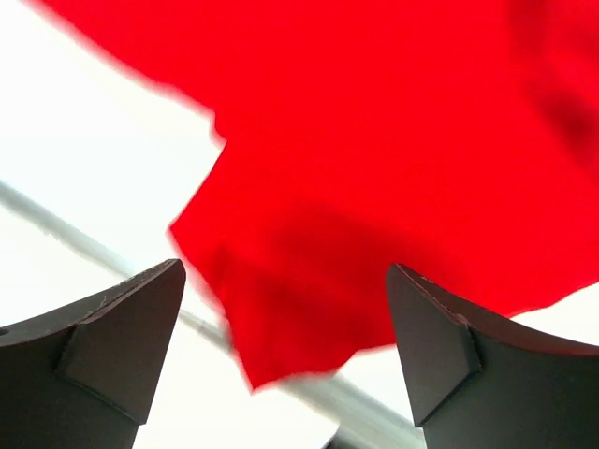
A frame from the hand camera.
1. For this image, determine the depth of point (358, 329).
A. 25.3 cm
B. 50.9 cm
A
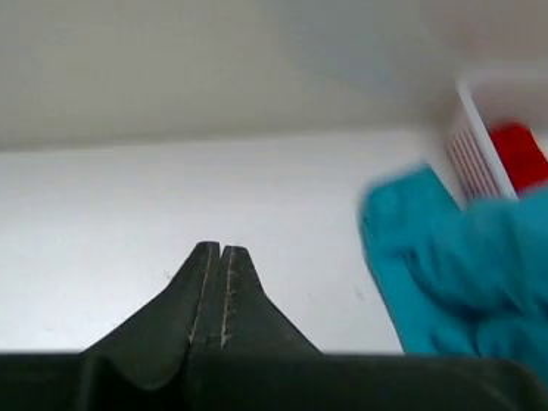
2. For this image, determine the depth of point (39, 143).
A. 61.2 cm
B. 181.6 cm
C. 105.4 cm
A
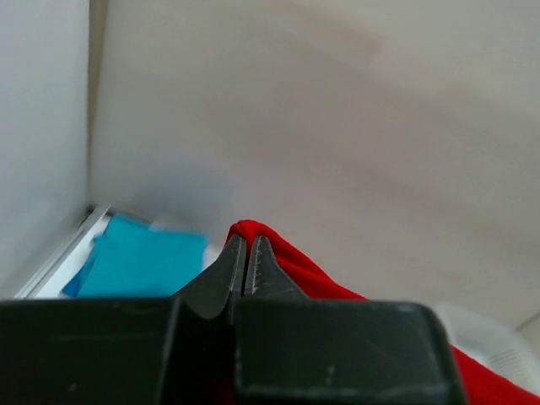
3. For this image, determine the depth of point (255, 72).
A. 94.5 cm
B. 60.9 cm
B
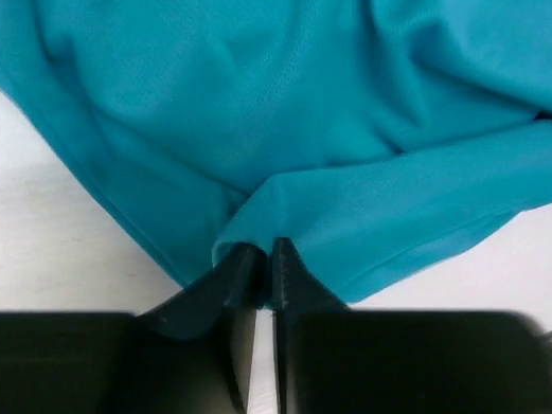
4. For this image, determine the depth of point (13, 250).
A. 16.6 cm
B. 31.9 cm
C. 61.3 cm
A
